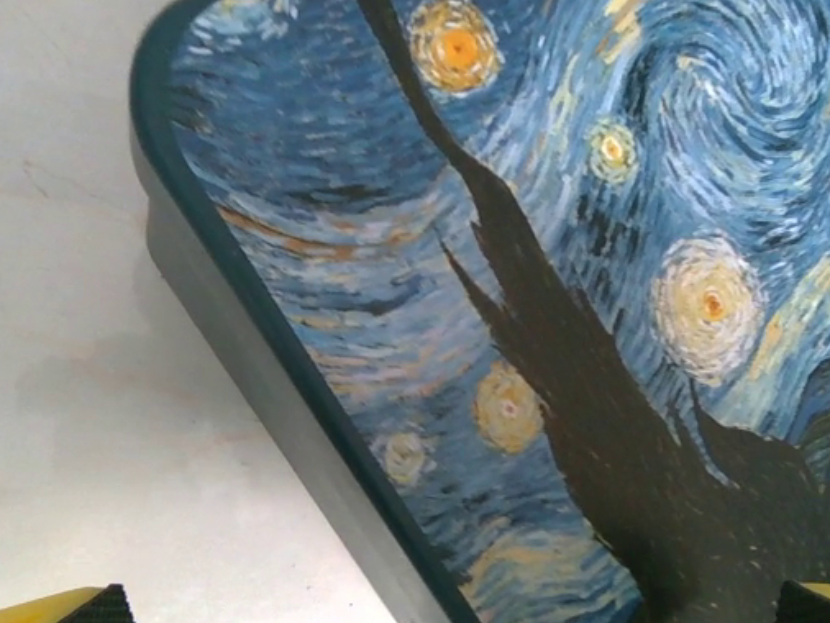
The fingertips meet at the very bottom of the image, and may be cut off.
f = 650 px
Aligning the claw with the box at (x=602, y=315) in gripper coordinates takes 2.2 cm right and 3.9 cm up.
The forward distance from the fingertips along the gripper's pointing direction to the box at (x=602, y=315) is 2.1 cm.
